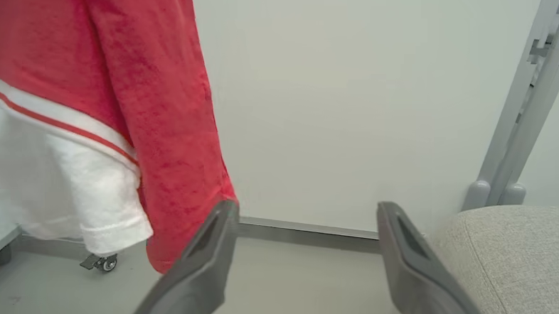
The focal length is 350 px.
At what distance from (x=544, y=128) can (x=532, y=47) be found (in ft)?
0.487

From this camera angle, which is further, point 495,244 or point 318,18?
point 318,18

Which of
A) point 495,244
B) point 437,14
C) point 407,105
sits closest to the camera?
point 495,244

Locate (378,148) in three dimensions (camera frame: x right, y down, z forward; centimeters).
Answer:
(19.3, -1.6, 67.0)

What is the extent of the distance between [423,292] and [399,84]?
0.592m

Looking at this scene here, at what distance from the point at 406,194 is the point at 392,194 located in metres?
0.029

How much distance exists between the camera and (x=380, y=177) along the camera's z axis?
698mm

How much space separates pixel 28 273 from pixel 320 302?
62.0cm

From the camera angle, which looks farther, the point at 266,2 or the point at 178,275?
the point at 266,2

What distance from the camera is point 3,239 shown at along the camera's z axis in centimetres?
69.0

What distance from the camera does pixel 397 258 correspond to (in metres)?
0.082

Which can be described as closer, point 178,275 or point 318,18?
point 178,275

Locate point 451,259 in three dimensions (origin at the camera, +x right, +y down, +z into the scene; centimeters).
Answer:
(19.1, 11.4, 37.0)

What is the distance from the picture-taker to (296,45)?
61.4 cm

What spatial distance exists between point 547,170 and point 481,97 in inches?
8.11

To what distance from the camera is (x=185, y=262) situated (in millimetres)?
85

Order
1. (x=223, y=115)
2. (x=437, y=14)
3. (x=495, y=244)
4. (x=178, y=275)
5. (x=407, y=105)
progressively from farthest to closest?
1. (x=223, y=115)
2. (x=407, y=105)
3. (x=437, y=14)
4. (x=495, y=244)
5. (x=178, y=275)

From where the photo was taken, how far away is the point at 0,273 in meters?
0.727

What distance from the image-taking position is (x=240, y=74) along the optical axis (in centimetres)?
65.3

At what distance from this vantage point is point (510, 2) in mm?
533

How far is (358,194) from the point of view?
72.2 cm

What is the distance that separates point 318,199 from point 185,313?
0.681m

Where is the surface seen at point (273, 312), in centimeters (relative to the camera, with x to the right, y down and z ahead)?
(-1.1, 30.1, 65.0)
